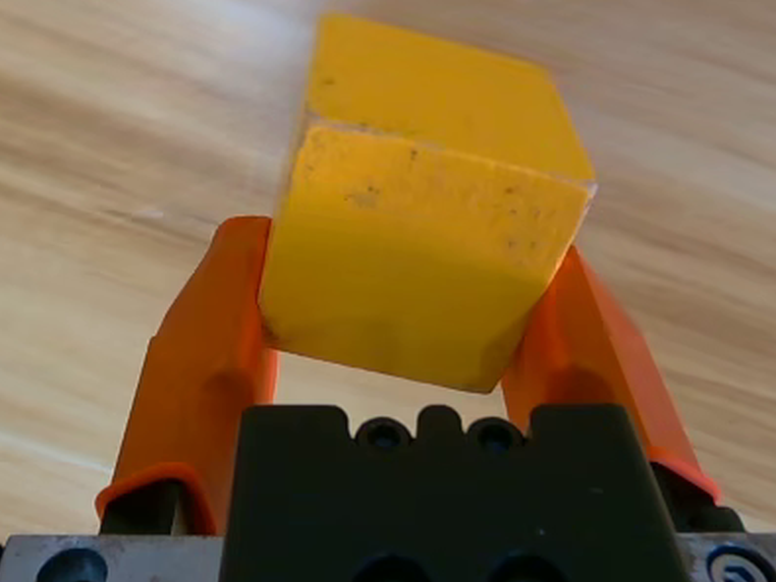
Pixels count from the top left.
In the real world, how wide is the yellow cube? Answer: Approximately 4.1 centimetres.
